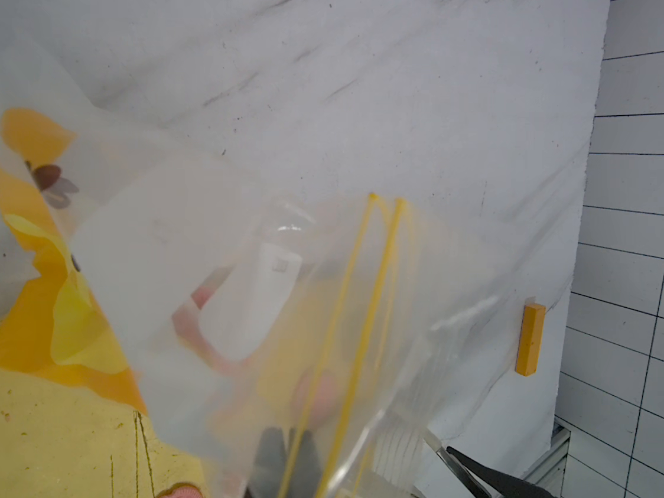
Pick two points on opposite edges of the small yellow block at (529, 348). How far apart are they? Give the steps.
Actual size ≈ 9.4 cm
Opposite edges: (525, 375), (536, 303)
Size in pixels = √((536 - 525)² + (375 - 303)²) = 73 px
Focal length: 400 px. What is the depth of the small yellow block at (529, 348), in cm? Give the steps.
Distance = focal length · actual size / size in pixels = 400 · 9.4 / 73 = 51.5 cm
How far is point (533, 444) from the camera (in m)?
0.64
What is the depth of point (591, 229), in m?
0.64
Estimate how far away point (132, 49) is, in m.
0.22
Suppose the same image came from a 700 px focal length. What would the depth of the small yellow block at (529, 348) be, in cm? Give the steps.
Distance = focal length · actual size / size in pixels = 700 · 9.4 / 73 = 90.1 cm
